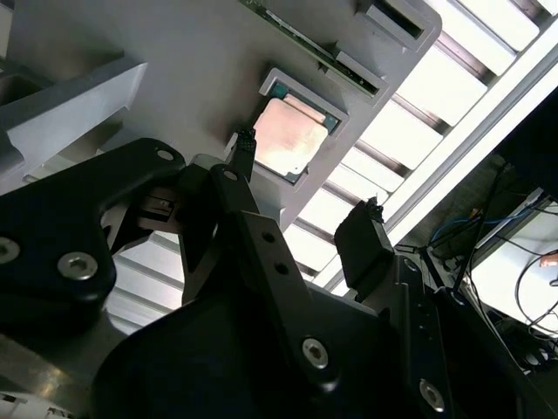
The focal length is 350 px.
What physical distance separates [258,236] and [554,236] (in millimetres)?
1424

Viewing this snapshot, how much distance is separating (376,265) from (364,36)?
0.468 ft

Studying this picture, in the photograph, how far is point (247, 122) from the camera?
9.06 inches

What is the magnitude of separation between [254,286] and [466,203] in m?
1.366

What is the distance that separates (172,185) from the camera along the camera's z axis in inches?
4.13

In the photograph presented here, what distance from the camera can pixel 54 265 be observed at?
6.2 centimetres

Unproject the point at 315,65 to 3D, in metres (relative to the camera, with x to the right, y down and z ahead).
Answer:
(0.023, -0.086, 0.210)

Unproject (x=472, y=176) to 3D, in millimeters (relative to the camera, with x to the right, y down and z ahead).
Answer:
(677, -108, 1195)

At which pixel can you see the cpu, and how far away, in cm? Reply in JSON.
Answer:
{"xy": [292, 138], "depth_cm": 22.0}

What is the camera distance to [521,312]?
53.63 inches

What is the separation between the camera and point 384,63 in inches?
8.17

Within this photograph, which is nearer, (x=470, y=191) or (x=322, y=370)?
(x=322, y=370)

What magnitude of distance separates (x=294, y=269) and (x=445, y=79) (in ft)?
0.644

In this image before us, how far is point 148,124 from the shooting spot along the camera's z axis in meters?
0.233

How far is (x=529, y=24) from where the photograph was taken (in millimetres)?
202

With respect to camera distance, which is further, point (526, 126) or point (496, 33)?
point (526, 126)

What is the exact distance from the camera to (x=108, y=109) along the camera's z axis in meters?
0.197

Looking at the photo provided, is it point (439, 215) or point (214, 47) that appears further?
point (439, 215)
